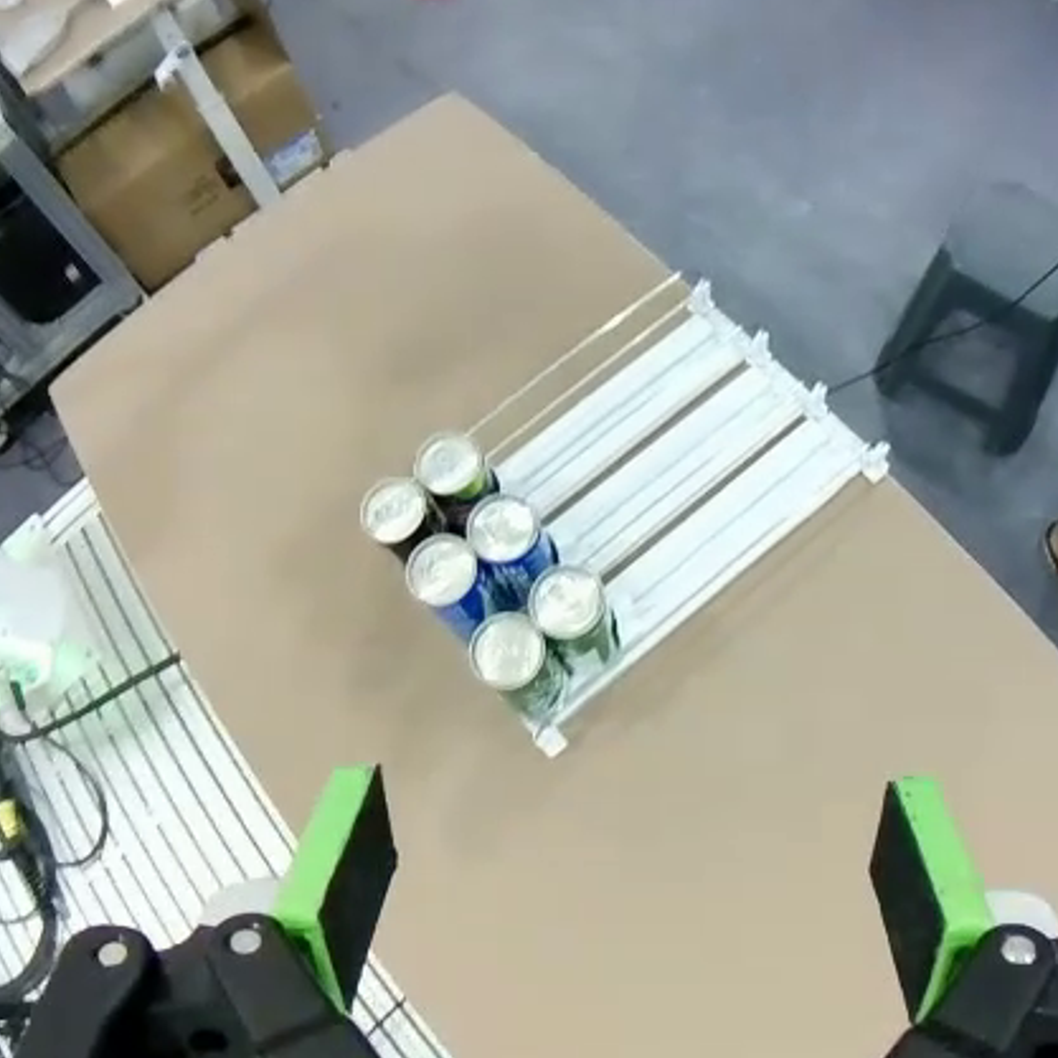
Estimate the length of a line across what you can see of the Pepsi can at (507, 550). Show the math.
Real size: about 5.0 cm
Edge pixels: (481, 564), (544, 532)
Apparent size = sqrt((544 - 481)^2 + (564 - 532)^2) = 71 px
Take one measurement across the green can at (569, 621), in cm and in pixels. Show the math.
Real size: about 4.8 cm
Edge pixels: (545, 633), (608, 602)
Apparent size = sqrt((608 - 545)^2 + (633 - 602)^2) = 70 px
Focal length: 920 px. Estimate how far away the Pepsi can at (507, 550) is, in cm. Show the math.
Distance from the camera = focal length * real size / apparent size = 920 * 5.0 / 71 = 64.8 cm
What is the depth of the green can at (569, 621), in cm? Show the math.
Distance from the camera = focal length * real size / apparent size = 920 * 4.8 / 70 = 63.1 cm
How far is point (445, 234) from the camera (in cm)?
91.4
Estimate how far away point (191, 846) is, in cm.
84.9
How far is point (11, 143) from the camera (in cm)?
138.1
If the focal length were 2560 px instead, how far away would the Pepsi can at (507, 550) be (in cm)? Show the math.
Distance from the camera = focal length * real size / apparent size = 2560 * 5.0 / 71 = 180.3 cm
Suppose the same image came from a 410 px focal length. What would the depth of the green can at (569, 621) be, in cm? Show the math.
Distance from the camera = focal length * real size / apparent size = 410 * 4.8 / 70 = 28.1 cm
